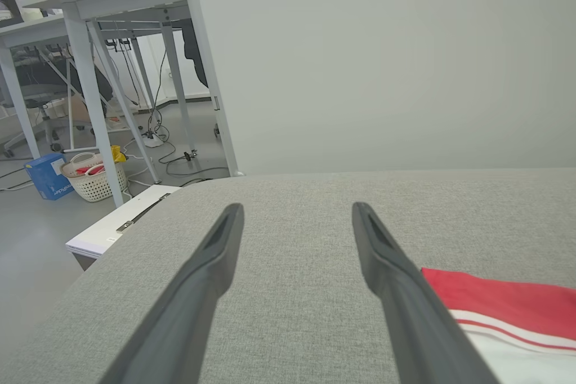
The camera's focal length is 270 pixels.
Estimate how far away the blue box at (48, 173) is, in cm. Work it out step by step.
Physical size ~ 22.9 cm
Endpoints: (41, 156), (59, 197)
Apparent size = sqrt((59 - 41)**2 + (197 - 156)**2) = 45 px
Distance from the camera = focal length * physical size / apparent size = 270 * 22.9 / 45 = 137.4 cm
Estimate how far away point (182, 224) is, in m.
0.393
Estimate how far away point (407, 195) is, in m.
0.371
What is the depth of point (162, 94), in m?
2.861
